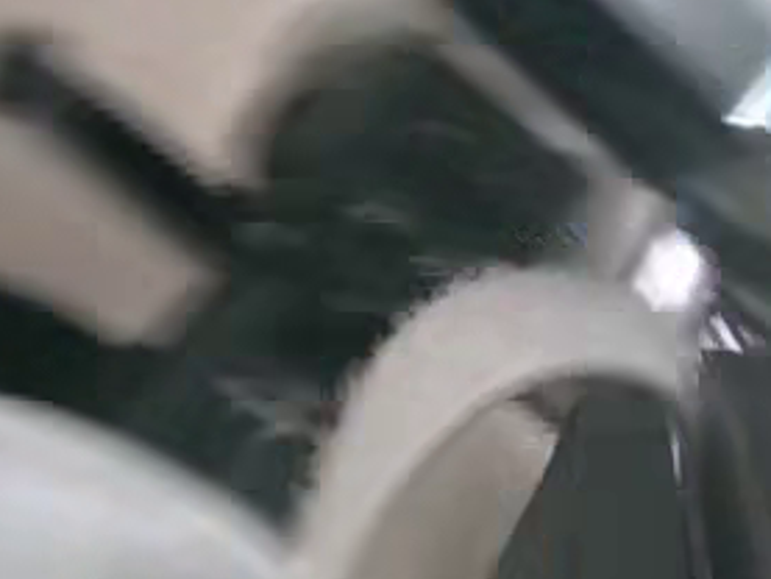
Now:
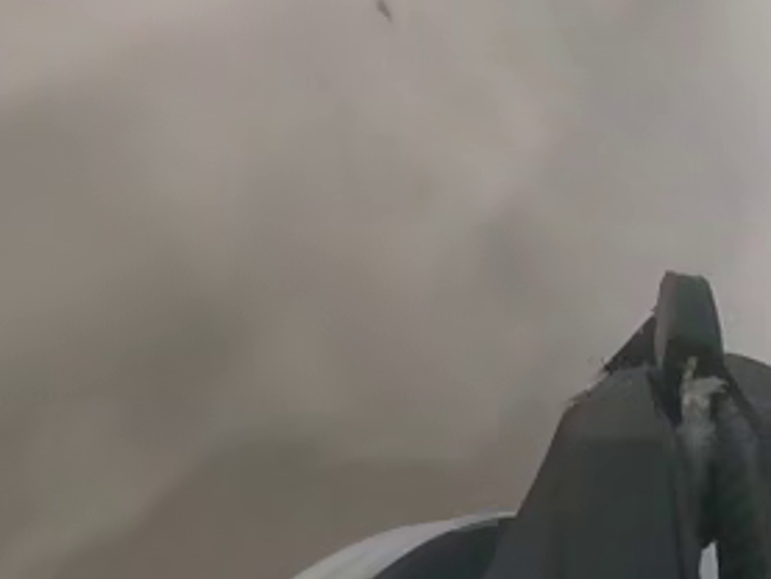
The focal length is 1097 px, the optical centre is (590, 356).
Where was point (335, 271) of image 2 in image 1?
out of view
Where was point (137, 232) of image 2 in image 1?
out of view
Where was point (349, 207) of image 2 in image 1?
out of view
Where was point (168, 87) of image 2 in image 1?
out of view
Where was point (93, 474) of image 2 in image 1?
out of view
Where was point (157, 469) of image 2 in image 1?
out of view
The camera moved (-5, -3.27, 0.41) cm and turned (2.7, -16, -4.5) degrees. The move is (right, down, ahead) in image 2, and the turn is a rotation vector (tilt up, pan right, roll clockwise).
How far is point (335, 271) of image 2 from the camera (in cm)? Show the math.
Match in image 1: out of view, so can't triangulate
Estimated depth ≈ 17.3 cm
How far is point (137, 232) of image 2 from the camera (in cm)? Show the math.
Match in image 1: out of view, so can't triangulate
Estimated depth ≈ 14.6 cm
